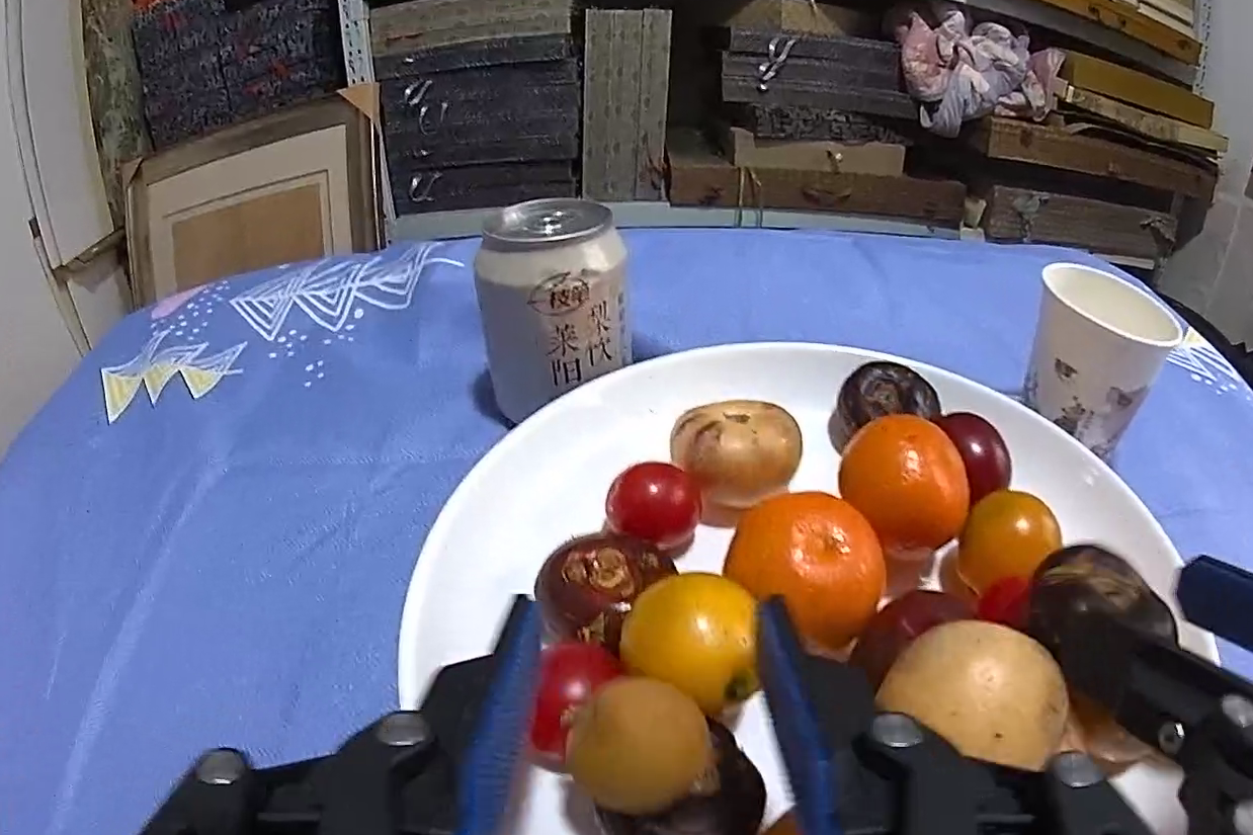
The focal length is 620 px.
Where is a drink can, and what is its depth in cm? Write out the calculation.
Position in the image: (553, 308)
Edge pixels: (481, 318), (626, 296)
Size in pixels = sqrt((626 - 481)^2 + (318 - 296)^2) = 147 px
Physical size: about 5.9 cm
Depth = focal length * physical size / size in pixels = 620 * 5.9 / 147 = 24.9 cm
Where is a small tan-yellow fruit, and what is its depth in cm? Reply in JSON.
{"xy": [637, 744], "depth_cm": 11.1}
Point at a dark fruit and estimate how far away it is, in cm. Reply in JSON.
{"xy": [691, 825], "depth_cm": 11.8}
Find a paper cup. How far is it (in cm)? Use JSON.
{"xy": [1096, 358], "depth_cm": 20.1}
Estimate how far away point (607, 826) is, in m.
0.123
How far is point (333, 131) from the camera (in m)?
0.923
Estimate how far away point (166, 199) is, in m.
0.928
